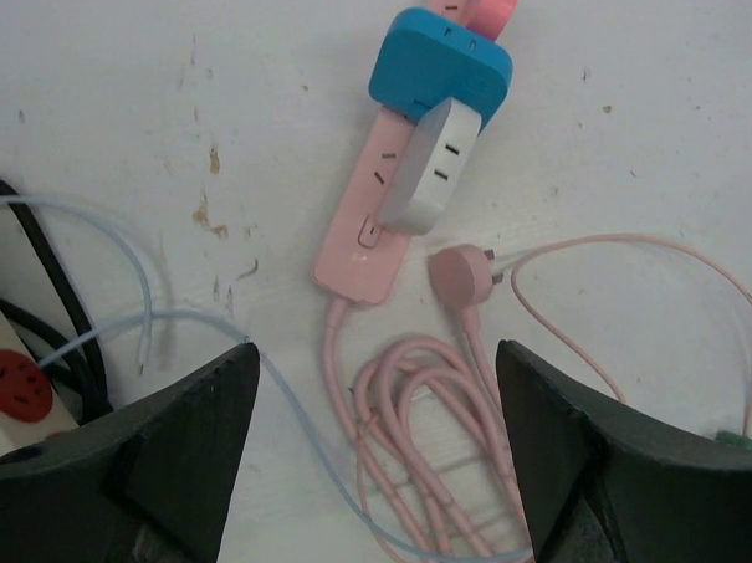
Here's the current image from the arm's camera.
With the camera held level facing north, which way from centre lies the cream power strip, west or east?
West.
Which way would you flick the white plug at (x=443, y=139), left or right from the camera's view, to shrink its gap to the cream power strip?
Left.
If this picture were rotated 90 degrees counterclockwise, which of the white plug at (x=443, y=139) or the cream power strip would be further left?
The white plug.
